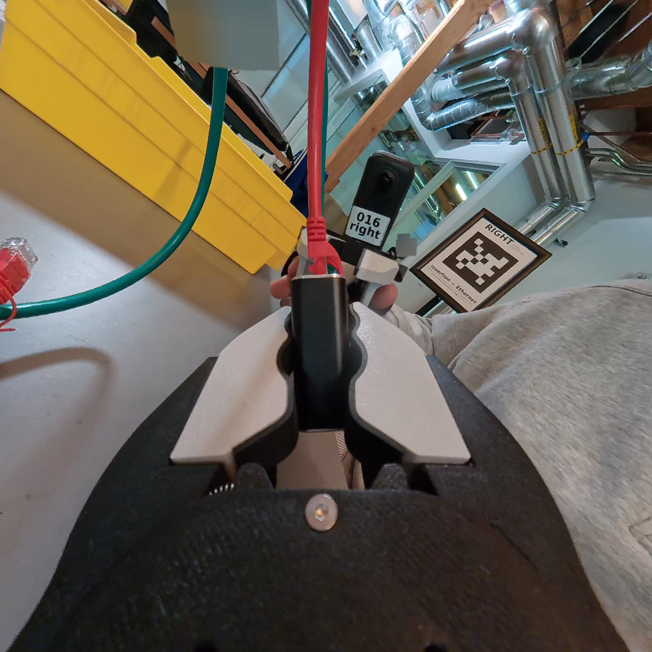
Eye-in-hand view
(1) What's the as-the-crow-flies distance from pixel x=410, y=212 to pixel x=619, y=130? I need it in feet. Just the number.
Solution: 6.7
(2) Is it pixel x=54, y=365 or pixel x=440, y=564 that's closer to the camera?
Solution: pixel x=440, y=564
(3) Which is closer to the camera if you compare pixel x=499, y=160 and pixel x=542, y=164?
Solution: pixel x=542, y=164
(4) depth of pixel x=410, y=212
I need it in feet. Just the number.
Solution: 12.8
